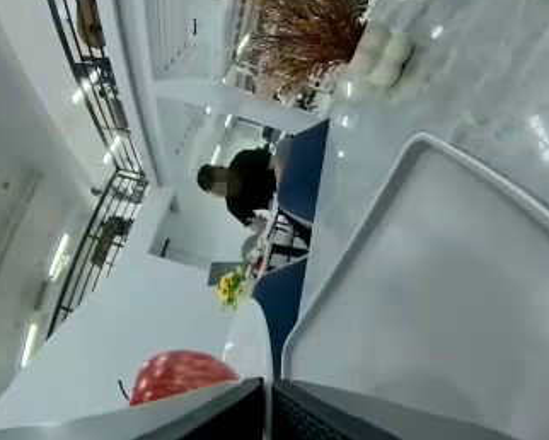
I need to know which is nearer the camera, the surface at (254,101) or the tray at (471,311).
Answer: Pretty sure it's the tray at (471,311).
How far do you reckon the tray at (471,311) is from the surface at (408,272)?
Answer: 7 centimetres or so.
I'm trying to figure out how much farther back the surface at (196,227) is than the surface at (399,294). Any idea?
Answer: My estimate is 437 centimetres.
Distance of the surface at (149,282) from camera < 200 centimetres?
Answer: no
hey which is further back, the surface at (188,418) or the surface at (408,272)
Answer: Farther: the surface at (408,272)
Please verify whether the lens is less than 2 centimetres from the surface at (381,430).
Answer: no
Please give distance of the surface at (196,227) from the surface at (399,294).
Answer: Straight line: 463 centimetres.
